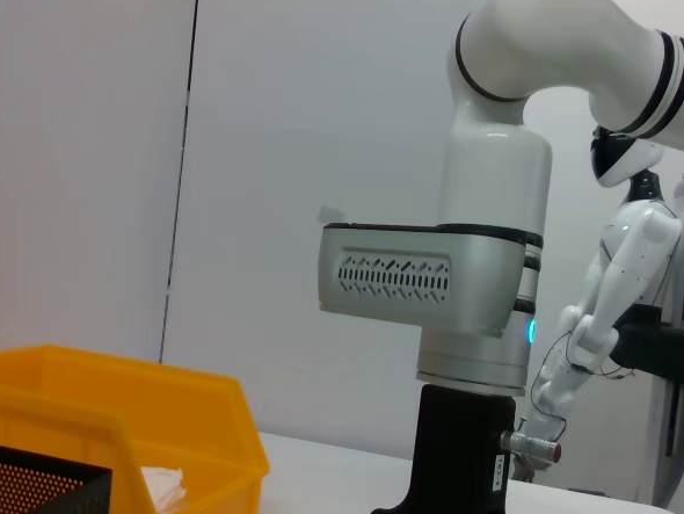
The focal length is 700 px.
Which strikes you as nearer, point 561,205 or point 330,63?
point 330,63

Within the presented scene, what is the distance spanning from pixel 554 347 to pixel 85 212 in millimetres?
1514

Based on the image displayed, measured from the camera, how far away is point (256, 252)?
86.0cm

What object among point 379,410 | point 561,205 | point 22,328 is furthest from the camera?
point 561,205

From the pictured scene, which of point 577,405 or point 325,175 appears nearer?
point 325,175

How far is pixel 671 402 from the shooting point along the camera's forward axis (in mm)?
1896

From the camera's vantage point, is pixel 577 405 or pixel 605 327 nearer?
pixel 605 327

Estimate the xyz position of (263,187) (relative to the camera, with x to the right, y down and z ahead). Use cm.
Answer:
(-9.5, -8.5, 85.8)

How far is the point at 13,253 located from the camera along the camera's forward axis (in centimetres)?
62.9

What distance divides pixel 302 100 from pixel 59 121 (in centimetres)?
28.8

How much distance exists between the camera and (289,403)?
2.783 ft

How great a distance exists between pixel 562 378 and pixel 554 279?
721mm

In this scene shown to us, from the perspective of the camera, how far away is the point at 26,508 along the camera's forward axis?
359 millimetres

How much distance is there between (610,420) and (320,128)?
6.685ft

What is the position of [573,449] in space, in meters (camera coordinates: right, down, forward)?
(0.809, 0.675, 2.508)

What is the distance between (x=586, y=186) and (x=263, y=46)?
1867 mm

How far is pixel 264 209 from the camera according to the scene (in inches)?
33.75

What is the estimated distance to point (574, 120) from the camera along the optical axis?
2470 mm

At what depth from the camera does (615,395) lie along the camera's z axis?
2.484 metres

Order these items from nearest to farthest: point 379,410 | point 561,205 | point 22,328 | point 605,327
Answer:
point 22,328 < point 379,410 < point 605,327 < point 561,205

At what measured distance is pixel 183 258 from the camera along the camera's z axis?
881mm

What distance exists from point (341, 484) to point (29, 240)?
37.2 cm

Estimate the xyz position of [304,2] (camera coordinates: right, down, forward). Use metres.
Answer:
(-0.045, -0.302, 0.843)
